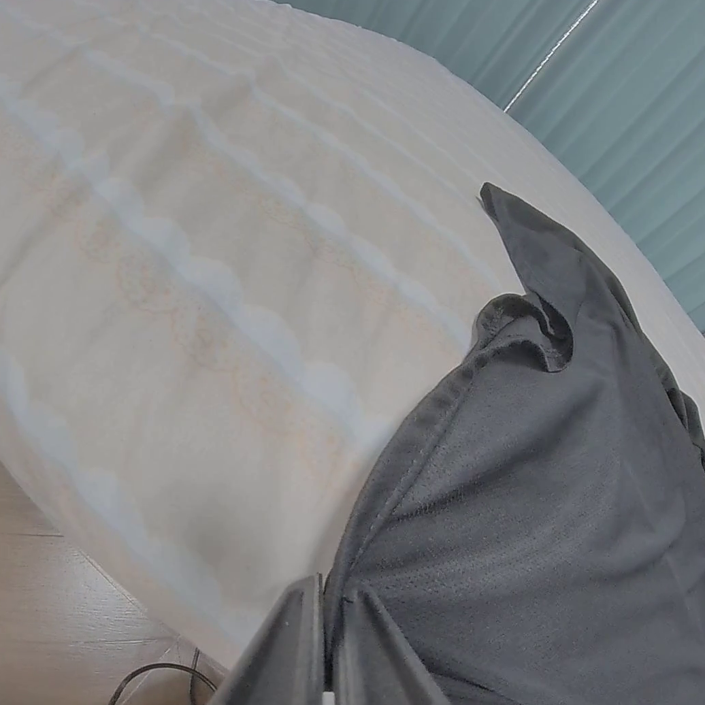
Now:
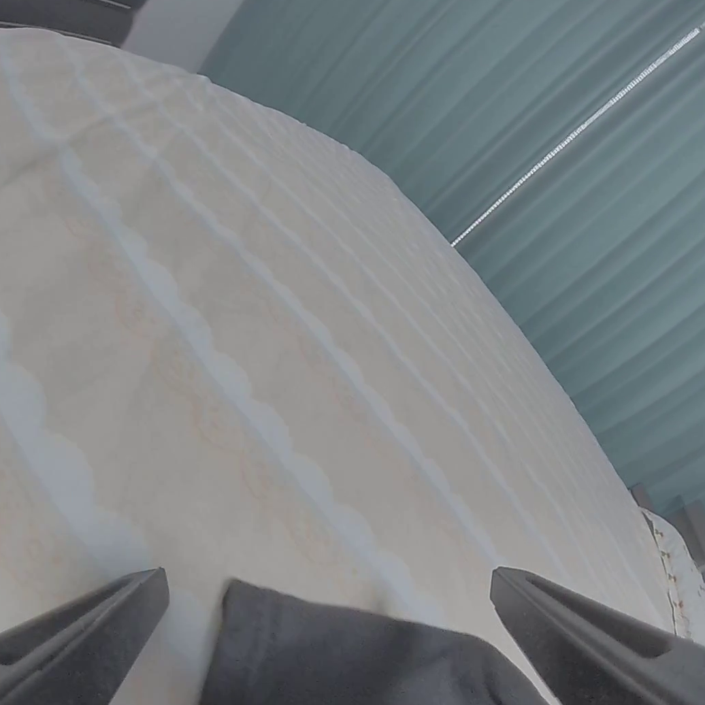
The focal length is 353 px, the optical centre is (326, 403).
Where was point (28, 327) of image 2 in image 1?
[358, 109]
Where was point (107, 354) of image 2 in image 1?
[387, 122]
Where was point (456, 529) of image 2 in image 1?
hidden
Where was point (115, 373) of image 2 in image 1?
[393, 127]
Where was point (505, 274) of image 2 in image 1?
[556, 134]
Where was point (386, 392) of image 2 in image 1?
[487, 163]
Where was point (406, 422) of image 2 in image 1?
[500, 176]
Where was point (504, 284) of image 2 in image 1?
[556, 144]
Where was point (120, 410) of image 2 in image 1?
[402, 136]
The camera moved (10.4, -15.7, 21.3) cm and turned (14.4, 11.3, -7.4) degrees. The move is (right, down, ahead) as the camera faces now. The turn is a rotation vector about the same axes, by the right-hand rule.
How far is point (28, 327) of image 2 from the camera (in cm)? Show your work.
In image 1: (358, 109)
Lens distortion: too large to triangulate
Depth ≈ 9.9 cm
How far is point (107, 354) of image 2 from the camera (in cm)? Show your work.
In image 1: (387, 122)
Lens distortion: too large to triangulate
Depth ≈ 11.5 cm
